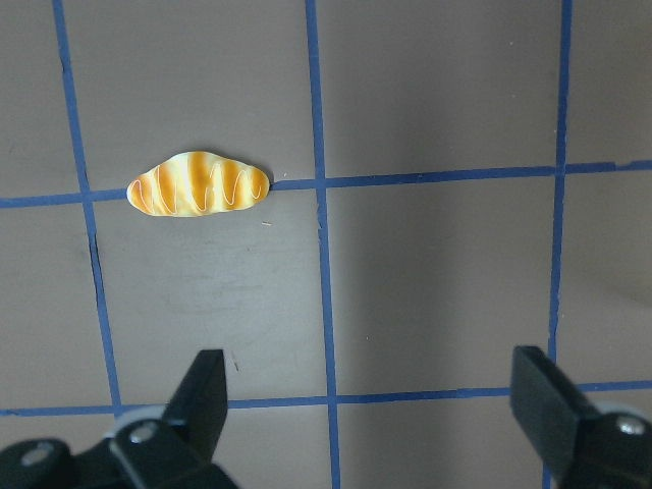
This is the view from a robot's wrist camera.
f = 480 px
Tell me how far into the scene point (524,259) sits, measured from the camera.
19.7 inches

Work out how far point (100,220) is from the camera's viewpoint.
19.5 inches

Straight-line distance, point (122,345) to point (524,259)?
17.5 inches

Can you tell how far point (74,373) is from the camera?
20.9 inches

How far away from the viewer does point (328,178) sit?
19.1 inches

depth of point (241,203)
18.4 inches

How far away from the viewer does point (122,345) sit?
20.7 inches

